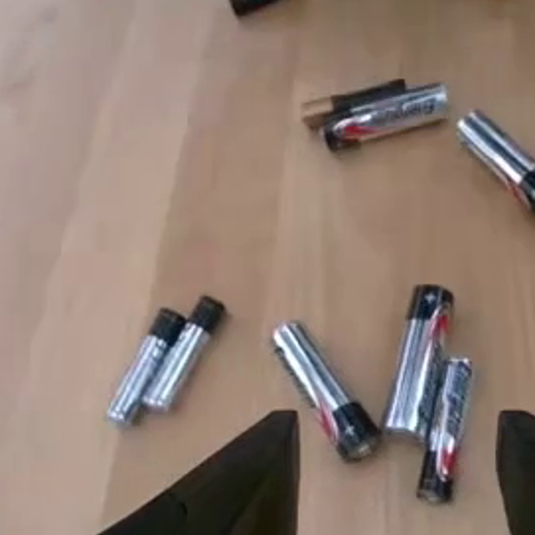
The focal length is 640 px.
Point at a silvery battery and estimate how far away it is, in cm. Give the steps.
Location: (413, 393)
Endpoints: (404, 433), (437, 286)
Apparent span = √((437 - 404)² + (433 - 286)²) = 151 px
Actual span ≈ 4.8 cm
Distance = focal length × actual span / apparent span = 640 × 4.8 / 151 = 20.3 cm
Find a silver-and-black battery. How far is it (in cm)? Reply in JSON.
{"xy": [348, 423], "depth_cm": 19.1}
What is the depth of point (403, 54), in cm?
27.1
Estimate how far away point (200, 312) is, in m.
0.225
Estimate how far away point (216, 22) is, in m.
0.309
